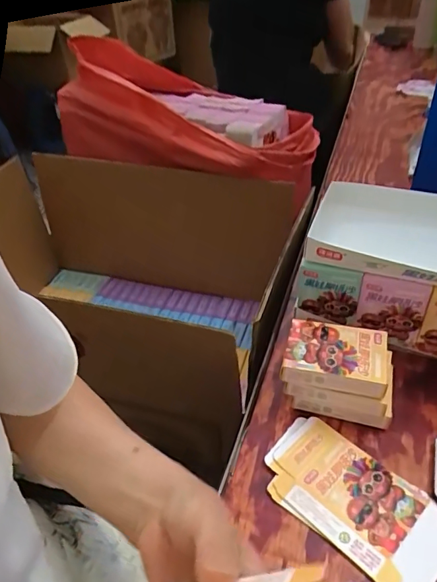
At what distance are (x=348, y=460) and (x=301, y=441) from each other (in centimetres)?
4.4

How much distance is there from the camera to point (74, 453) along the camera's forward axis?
14.12 inches

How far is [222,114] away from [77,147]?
0.29 metres

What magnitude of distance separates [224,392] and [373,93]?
3.712 ft

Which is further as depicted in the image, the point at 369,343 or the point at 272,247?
the point at 272,247

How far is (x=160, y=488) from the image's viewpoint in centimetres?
32.1

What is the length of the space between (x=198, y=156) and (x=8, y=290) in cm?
53.2

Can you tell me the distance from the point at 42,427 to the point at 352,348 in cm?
28.0

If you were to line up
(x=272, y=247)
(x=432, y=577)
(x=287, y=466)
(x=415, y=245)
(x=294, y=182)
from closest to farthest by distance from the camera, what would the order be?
(x=432, y=577) < (x=287, y=466) < (x=415, y=245) < (x=294, y=182) < (x=272, y=247)

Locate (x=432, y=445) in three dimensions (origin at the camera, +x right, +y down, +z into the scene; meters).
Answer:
(0.195, 0.141, 0.420)

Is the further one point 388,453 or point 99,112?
point 99,112

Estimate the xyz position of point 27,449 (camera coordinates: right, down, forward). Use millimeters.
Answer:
(-152, 126, 366)

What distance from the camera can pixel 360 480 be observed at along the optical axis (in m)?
0.40

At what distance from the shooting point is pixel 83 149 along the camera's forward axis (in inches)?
34.96

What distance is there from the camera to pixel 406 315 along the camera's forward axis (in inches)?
18.66

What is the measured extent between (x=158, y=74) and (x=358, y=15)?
105.7 cm

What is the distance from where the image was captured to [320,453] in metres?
0.42

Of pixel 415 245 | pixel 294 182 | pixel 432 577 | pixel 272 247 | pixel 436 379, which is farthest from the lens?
pixel 272 247

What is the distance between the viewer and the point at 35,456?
1.197 ft

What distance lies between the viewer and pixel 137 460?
1.141 ft

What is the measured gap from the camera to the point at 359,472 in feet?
1.32

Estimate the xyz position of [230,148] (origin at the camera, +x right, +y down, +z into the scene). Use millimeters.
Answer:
(20, -228, 737)
